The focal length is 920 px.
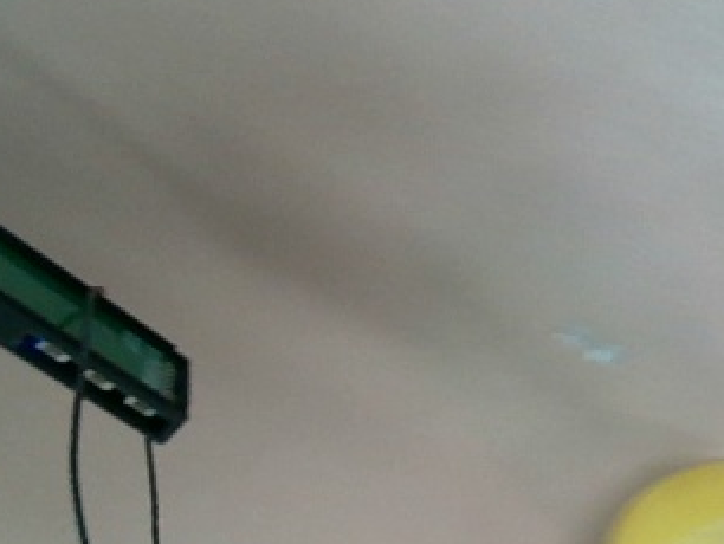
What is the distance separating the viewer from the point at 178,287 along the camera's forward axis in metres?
0.403

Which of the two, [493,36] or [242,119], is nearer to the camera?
[493,36]

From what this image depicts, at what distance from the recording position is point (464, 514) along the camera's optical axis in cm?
41.4

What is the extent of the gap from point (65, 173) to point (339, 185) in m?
0.111

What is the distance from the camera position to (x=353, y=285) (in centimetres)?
39.1

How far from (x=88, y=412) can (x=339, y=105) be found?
0.586ft

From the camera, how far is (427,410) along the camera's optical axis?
402mm

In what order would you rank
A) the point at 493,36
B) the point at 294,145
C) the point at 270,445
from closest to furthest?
the point at 493,36, the point at 294,145, the point at 270,445

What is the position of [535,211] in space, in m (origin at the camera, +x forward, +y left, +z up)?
(0.371, -0.071, 0.025)

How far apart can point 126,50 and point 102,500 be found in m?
0.201

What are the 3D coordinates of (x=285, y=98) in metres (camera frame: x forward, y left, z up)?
(0.375, 0.029, 0.067)

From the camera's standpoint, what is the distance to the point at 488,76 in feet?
1.181

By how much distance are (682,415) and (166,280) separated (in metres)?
0.229

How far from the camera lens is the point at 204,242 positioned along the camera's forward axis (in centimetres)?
39.6

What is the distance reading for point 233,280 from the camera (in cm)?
39.8

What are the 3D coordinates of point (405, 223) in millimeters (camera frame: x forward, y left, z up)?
(381, -19, 20)

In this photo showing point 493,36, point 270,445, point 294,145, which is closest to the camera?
point 493,36

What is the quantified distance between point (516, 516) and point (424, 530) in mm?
44

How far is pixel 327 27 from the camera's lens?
14.36 inches

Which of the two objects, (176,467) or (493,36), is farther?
(176,467)

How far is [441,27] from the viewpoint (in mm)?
358

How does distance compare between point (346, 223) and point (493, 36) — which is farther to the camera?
point (346, 223)

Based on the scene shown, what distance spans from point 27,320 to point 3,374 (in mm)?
152
